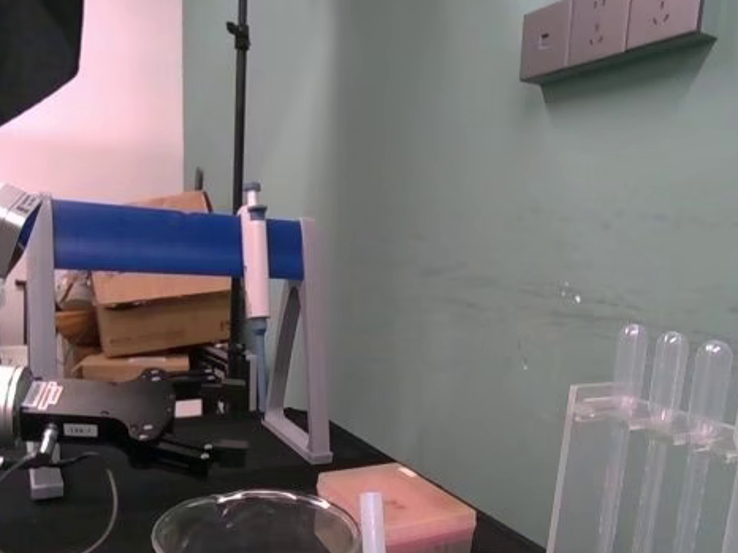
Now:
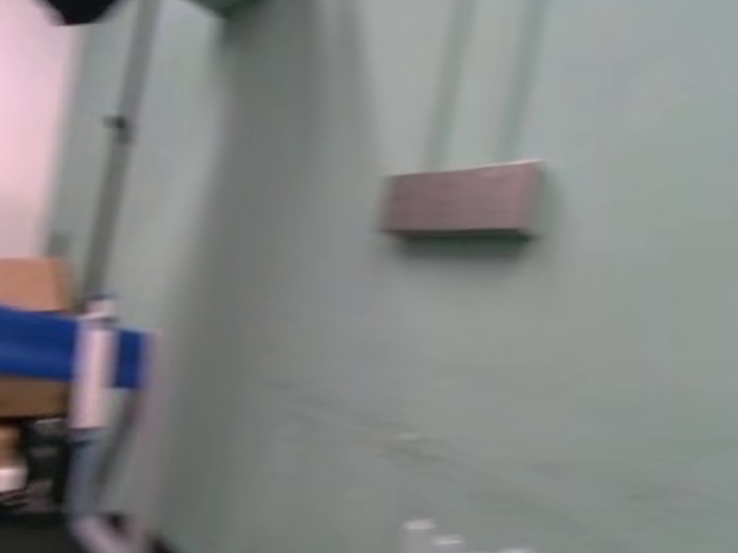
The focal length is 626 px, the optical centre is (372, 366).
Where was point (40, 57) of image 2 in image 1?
out of view
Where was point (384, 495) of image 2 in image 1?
[557, 364]
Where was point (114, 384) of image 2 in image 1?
[278, 274]
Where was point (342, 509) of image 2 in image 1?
[514, 385]
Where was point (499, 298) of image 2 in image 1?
[673, 123]
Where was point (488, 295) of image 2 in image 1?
[658, 123]
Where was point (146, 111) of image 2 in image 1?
[257, 22]
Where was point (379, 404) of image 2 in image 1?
[541, 270]
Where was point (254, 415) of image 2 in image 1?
[410, 306]
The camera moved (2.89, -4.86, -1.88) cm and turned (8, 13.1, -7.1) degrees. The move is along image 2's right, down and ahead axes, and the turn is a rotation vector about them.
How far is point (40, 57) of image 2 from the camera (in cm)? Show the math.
Same point in image 1: out of view, so can't triangulate
Depth by eye: about 227.9 cm
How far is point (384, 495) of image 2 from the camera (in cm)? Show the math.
Same point in image 1: (557, 364)
Lens distortion: small
Without the rotation = (557, 364) rotated by (-8, -13.1, 7.1) degrees = (404, 464)
Disparity in y = 464 - 495 = -31 px
Pixels from centre = 464 - 366 = 98 px
Depth = (focal length * move down - pixels from centre * move ahead) / disparity = (626 * (-4.86) - 98 * (-1.88)) / (-31) = (-3042.36 - (-184.24)) / (-31) = -2858.12 / (-31) = 92.2 cm
